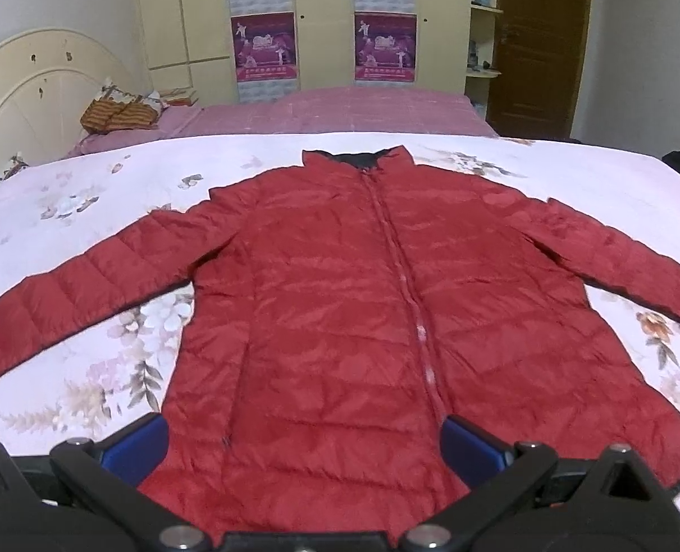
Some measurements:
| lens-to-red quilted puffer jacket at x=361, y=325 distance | 15.1 in. |
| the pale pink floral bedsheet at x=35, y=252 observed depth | 20.3 in. |
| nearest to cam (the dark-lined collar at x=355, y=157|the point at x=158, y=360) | The point at x=158, y=360. |
